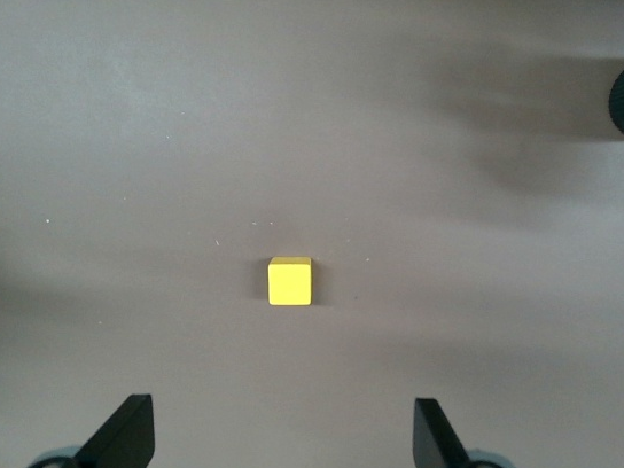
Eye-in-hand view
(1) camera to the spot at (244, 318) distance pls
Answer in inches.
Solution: 23.0
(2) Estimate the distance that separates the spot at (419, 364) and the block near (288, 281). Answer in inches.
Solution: 8.6
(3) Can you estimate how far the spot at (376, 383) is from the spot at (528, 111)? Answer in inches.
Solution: 15.6
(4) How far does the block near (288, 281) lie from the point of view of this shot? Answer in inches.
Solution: 20.5
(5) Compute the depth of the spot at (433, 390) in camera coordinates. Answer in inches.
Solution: 23.3
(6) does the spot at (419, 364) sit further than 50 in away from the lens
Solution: No
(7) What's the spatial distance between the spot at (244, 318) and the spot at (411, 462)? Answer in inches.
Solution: 12.2
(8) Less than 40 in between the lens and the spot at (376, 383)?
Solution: Yes
